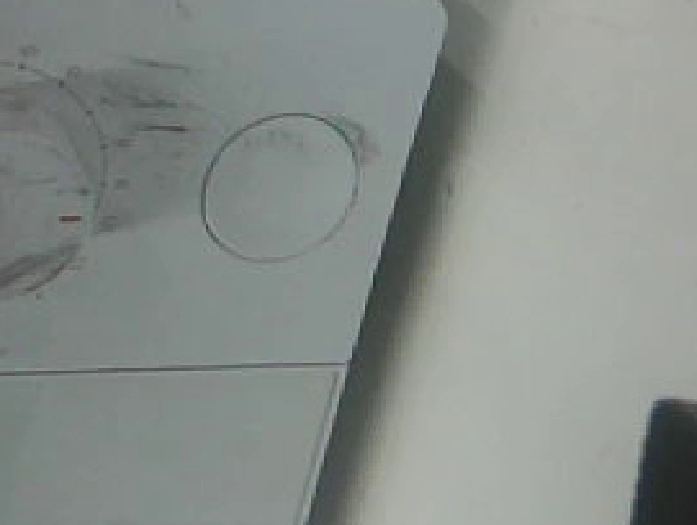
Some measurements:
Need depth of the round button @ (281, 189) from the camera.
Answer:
271 mm
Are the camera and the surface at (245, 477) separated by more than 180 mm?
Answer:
yes
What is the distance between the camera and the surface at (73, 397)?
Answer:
279 mm
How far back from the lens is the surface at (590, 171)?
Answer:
251 mm
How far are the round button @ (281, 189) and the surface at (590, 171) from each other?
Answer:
64 mm
